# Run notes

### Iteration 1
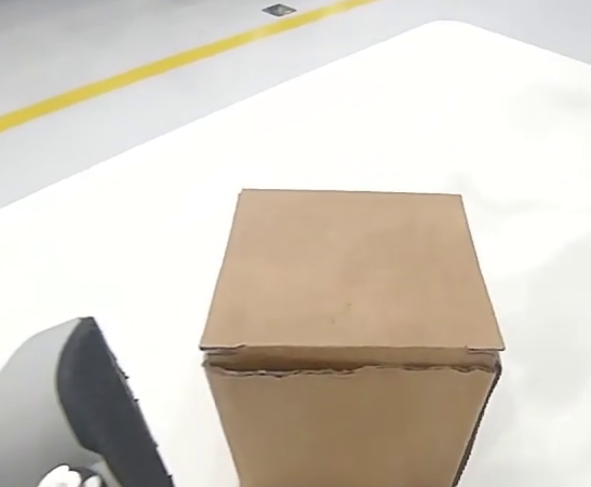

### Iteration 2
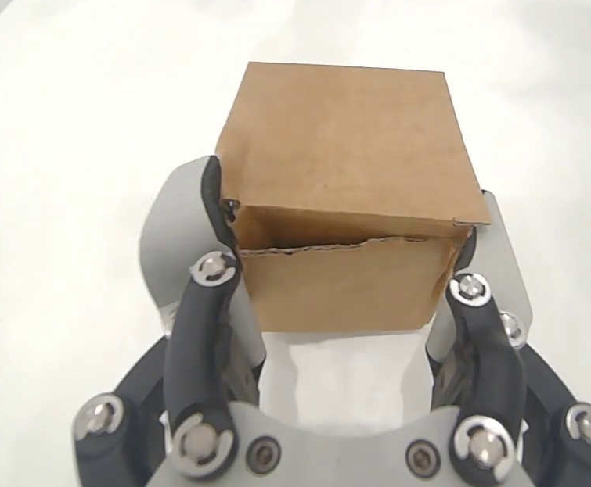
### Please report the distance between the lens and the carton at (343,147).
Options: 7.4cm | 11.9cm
11.9cm

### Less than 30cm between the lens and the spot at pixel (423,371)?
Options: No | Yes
Yes

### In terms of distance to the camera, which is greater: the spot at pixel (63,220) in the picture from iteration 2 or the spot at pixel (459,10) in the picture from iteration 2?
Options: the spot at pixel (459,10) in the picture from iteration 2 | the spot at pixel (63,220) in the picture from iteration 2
the spot at pixel (459,10) in the picture from iteration 2

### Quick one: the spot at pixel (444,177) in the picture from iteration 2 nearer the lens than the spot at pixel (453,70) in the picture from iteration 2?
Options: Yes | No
Yes

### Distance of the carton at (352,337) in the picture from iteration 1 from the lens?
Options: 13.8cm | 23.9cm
13.8cm

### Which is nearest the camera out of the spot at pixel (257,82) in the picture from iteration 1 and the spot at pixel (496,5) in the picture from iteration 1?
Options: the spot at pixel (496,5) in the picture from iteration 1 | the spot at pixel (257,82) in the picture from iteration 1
the spot at pixel (257,82) in the picture from iteration 1

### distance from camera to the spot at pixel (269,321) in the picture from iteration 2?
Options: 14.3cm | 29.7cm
14.3cm

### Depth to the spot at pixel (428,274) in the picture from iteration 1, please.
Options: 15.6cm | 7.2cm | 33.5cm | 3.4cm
15.6cm

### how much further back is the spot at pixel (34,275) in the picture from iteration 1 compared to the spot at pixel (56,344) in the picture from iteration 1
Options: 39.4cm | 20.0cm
20.0cm

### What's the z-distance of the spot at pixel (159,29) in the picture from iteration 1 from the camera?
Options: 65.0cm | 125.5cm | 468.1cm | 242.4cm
242.4cm

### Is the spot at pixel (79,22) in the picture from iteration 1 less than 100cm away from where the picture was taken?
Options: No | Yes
No

